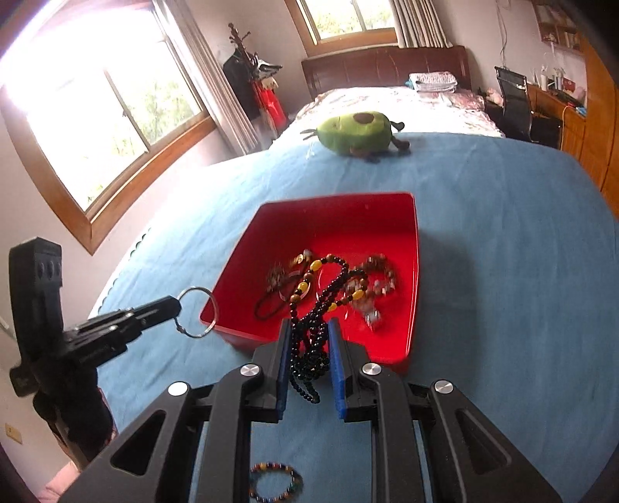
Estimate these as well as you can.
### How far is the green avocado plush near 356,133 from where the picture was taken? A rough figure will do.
47 centimetres.

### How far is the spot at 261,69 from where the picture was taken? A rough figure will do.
166 centimetres.

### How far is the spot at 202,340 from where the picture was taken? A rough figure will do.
33 centimetres.

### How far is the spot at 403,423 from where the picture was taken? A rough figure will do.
5 centimetres.

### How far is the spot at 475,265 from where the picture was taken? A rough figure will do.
26 centimetres.

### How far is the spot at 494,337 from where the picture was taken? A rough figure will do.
20 centimetres.

